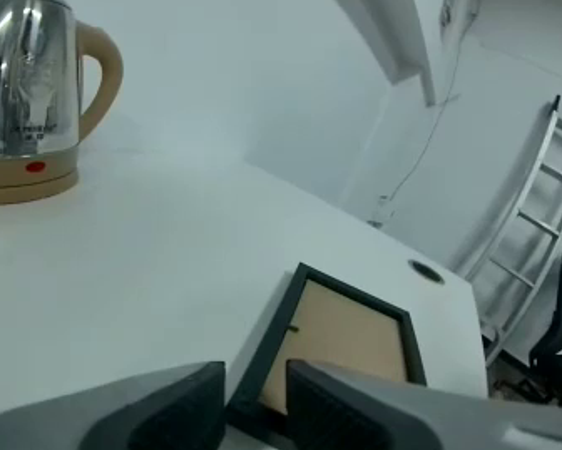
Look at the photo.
Q1. For this image, determine the depth of point column 139, row 358. Give it in cm. Roughly is fine.
A1. 11 centimetres

Q2. Find the distance between point column 413, row 268 and the camera. Give it in cm. Roughly is fine.
A2. 37 centimetres

Q3. which of point column 300, row 390 and point column 358, row 347 does the camera see from farther away
A3. point column 358, row 347

Q4. depth of point column 229, row 69
Give it in cm. Roughly is fine.
A4. 50 centimetres

Q5. Is point column 233, row 112 further away from the camera than point column 405, row 154?
A5. no

